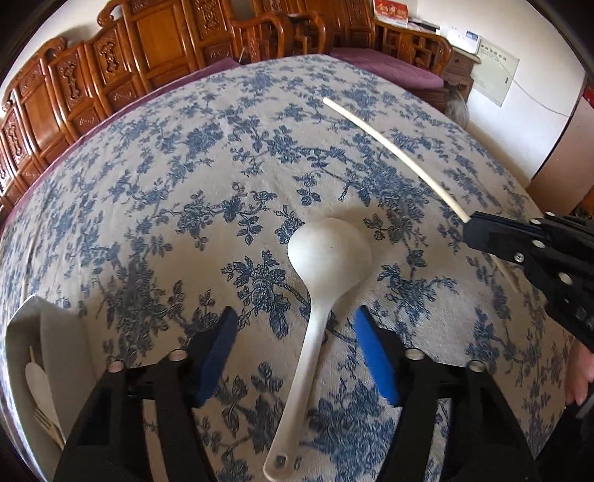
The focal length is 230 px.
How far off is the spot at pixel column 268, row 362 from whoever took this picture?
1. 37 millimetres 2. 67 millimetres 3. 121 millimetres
3
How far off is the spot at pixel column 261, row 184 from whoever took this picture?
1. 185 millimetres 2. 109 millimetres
1
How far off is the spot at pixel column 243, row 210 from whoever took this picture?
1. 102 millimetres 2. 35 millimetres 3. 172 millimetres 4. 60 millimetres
3
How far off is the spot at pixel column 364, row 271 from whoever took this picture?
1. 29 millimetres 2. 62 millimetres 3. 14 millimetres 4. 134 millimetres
4
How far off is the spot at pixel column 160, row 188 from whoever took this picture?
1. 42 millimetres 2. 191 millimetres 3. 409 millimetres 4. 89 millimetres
2
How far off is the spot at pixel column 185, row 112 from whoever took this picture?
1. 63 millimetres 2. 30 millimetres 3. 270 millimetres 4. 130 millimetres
3
